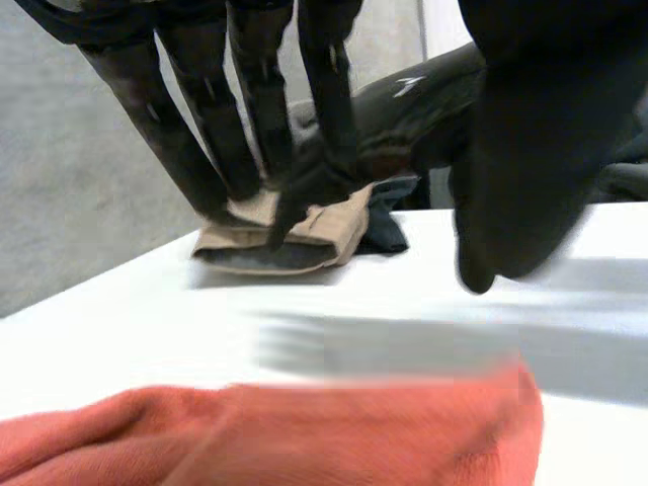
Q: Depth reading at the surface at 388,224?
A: About 52.3 cm.
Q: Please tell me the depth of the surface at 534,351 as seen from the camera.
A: About 28.3 cm.
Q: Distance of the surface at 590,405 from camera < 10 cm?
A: No.
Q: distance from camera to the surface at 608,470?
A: About 19.2 cm.
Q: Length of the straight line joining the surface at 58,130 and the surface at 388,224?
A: About 52.6 cm.
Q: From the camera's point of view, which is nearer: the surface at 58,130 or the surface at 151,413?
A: The surface at 151,413.
